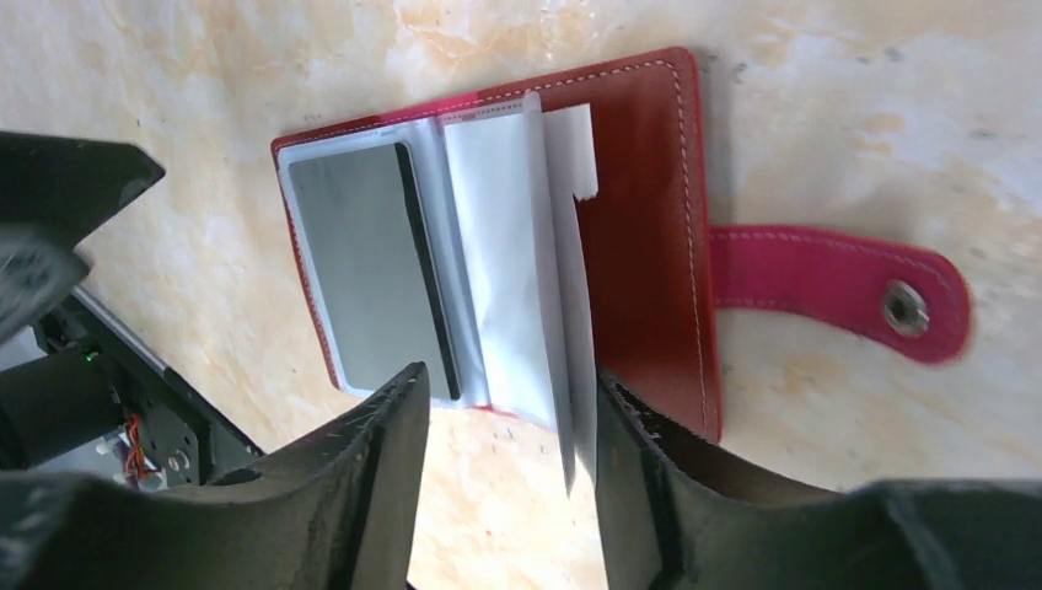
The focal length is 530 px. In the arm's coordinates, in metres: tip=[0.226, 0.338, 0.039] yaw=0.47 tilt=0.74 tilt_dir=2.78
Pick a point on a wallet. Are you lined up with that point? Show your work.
Wallet: pixel (675, 269)
Going straight down, the gripper lands at: (525, 358)
Gap right in the picture ≈ 0.040 m
Gap up in the picture ≈ 0.032 m
Picture right, in the arm's axes = (cos(yaw), sin(yaw)) = (cos(0.47), sin(0.47)) = (0.892, 0.453)
Picture up, in the arm's axes = (-sin(yaw), cos(yaw)) = (-0.453, 0.892)
Move = gap right × picture right + gap up × picture up = 0.040 × (0.892, 0.453) + 0.032 × (-0.453, 0.892) = (0.021, 0.047) m
New position = tip + move = (0.226, 0.338) + (0.021, 0.047) = (0.247, 0.385) m
Length of the move = √(0.021² + 0.047²) = 0.051 m
Lined up (within 0.02 m)? 0.051 ≥ 0.02, so no
